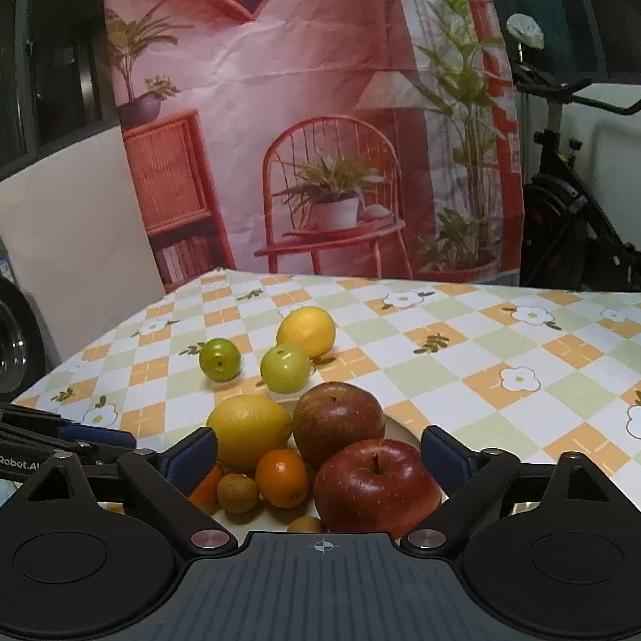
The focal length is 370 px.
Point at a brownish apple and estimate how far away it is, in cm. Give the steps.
Location: (338, 419)
Endpoints: (294, 439), (375, 398)
Size in pixels = sqrt((375 - 294)^2 + (439 - 398)^2) = 91 px
True size: about 5.9 cm
Depth = focal length * true size / size in pixels = 370 * 5.9 / 91 = 24.0 cm
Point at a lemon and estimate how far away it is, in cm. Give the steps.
Location: (305, 332)
Endpoints: (283, 319), (335, 342)
Size in pixels = sqrt((335 - 283)^2 + (342 - 319)^2) = 57 px
True size: about 5.9 cm
Depth = focal length * true size / size in pixels = 370 * 5.9 / 57 = 38.3 cm
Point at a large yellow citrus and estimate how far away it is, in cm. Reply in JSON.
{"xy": [248, 432], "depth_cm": 24.1}
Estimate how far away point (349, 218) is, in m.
1.015
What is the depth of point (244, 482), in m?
0.227
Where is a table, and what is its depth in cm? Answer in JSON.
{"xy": [508, 345], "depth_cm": 35.5}
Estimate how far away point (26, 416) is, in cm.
19.0
